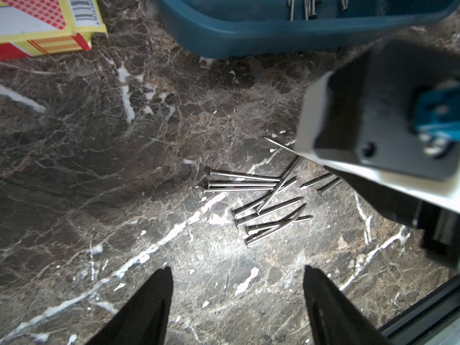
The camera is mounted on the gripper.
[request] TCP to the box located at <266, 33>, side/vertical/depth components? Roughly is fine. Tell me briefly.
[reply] Move the gripper 2 cm to the right, 10 cm up and 6 cm forward.
